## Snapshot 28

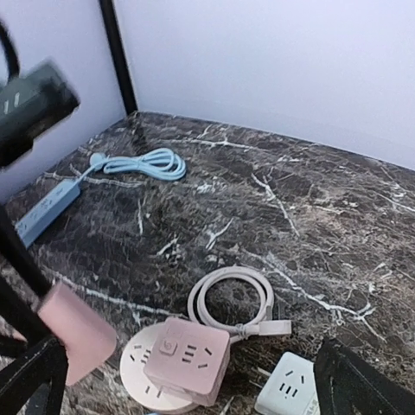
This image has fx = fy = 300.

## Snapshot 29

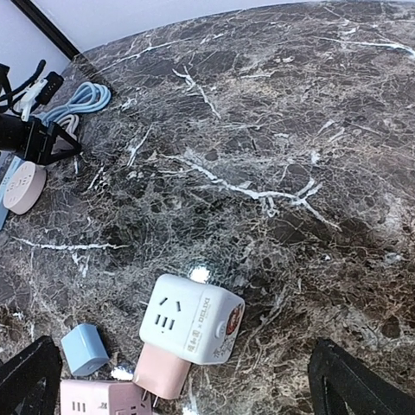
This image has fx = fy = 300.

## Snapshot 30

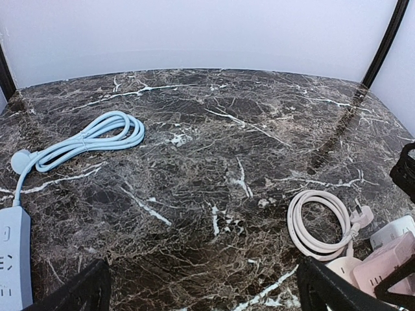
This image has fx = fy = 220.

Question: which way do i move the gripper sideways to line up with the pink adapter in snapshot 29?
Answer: left

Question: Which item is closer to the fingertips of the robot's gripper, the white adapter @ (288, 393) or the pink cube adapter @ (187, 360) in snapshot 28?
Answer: the pink cube adapter

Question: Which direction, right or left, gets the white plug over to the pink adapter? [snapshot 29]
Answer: left

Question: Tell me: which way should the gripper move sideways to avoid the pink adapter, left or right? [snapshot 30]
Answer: left

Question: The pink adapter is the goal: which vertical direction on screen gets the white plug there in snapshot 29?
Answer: down

